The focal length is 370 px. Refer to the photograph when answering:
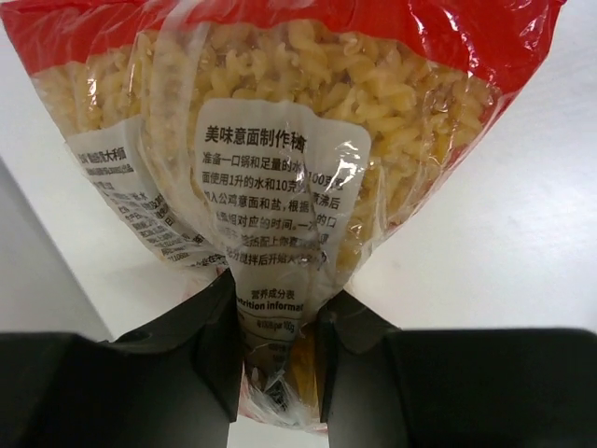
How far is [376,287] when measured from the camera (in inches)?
7.88

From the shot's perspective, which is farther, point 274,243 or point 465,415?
point 274,243

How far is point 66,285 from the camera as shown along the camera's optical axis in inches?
12.06

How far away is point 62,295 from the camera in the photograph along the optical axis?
0.30 m

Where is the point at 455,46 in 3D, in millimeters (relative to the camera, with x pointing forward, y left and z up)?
(92, -40, 47)

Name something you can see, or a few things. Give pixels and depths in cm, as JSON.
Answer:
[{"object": "red bag", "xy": [280, 112], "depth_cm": 8.3}]

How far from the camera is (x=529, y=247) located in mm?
174

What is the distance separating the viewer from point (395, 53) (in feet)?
0.29

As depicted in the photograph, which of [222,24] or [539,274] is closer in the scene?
[222,24]

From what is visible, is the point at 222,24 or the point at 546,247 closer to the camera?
the point at 222,24

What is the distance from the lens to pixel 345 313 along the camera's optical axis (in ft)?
0.30

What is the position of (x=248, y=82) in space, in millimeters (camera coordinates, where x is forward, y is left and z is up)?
(84, 12, 34)

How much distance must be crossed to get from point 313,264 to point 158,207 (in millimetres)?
53

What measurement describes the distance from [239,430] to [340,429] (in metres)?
0.24

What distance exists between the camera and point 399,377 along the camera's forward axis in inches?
1.55

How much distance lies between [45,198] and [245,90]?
204 millimetres

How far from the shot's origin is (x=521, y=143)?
156 mm

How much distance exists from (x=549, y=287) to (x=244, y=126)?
175 millimetres
